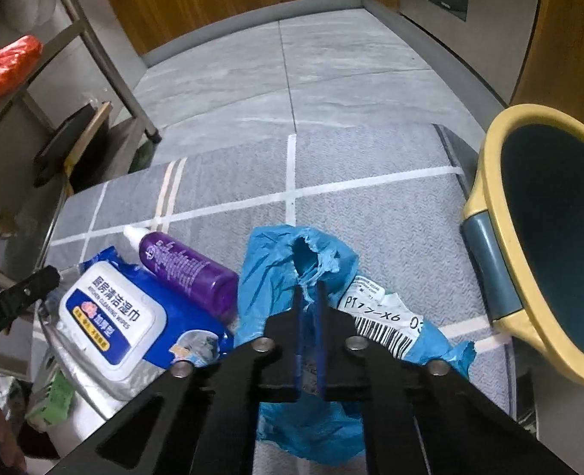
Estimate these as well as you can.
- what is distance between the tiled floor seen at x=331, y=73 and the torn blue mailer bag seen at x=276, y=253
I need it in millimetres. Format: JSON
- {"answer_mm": 727}
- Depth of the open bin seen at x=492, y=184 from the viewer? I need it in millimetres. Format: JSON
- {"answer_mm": 129}
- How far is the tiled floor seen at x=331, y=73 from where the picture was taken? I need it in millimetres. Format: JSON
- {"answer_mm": 660}
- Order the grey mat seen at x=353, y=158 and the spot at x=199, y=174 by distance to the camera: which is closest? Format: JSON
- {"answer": "grey mat seen at x=353, y=158"}
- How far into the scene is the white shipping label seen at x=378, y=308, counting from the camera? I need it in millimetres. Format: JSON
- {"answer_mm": 120}
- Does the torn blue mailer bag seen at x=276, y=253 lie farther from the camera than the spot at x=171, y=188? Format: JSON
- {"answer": false}
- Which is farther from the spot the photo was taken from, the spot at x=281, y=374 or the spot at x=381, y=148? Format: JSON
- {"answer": "spot at x=381, y=148"}
